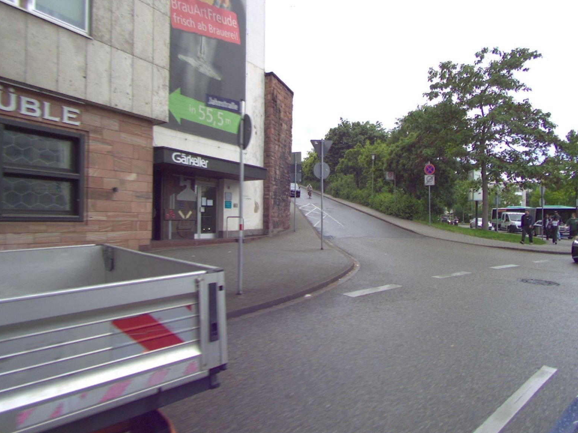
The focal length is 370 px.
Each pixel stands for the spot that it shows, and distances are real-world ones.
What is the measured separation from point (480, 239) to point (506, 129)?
29.3 ft

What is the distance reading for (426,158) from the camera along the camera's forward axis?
85.5 ft

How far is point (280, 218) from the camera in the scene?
18.4 metres

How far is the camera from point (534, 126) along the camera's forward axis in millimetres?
20905

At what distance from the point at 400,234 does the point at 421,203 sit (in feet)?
26.1

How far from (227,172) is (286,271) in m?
6.32

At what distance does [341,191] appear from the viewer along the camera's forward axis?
149 feet

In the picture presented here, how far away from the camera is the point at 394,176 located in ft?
91.1

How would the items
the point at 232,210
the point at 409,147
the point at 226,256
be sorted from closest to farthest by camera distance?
the point at 226,256
the point at 232,210
the point at 409,147

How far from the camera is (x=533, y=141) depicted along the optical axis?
71.2 feet

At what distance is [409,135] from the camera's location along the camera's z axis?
27949 mm

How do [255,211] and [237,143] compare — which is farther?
[255,211]

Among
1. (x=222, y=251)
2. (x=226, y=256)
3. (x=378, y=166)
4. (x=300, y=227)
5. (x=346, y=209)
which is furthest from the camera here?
(x=378, y=166)

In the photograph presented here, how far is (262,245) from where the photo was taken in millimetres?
13583

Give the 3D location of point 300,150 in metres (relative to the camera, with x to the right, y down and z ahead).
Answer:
(0.58, -3.26, 19.02)

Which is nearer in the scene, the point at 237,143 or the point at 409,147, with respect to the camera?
the point at 237,143

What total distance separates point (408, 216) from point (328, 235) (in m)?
9.92

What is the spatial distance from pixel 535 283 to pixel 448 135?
17.1 m

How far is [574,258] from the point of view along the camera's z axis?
1286 centimetres

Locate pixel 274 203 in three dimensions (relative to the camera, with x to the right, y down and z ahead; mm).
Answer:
(-690, -586, 17615)

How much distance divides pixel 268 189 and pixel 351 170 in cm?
2598

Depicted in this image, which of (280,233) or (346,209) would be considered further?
(346,209)

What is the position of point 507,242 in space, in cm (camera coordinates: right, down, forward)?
(996, 115, 1689)
